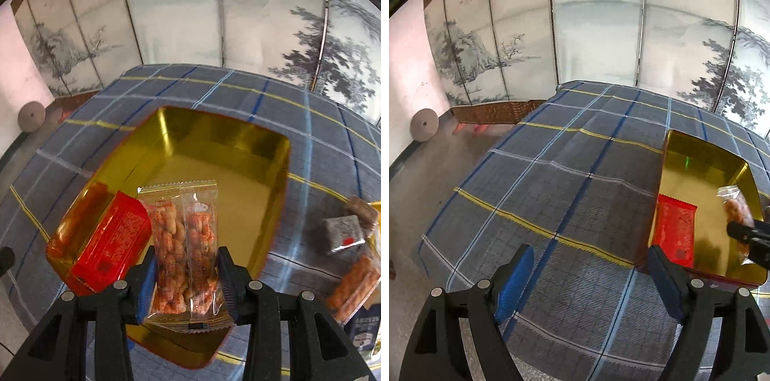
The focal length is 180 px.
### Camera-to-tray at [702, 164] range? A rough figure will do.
281 mm

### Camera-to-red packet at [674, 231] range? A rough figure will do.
191 mm

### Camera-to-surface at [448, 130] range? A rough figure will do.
1816 mm

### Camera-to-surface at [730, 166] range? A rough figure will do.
250 mm

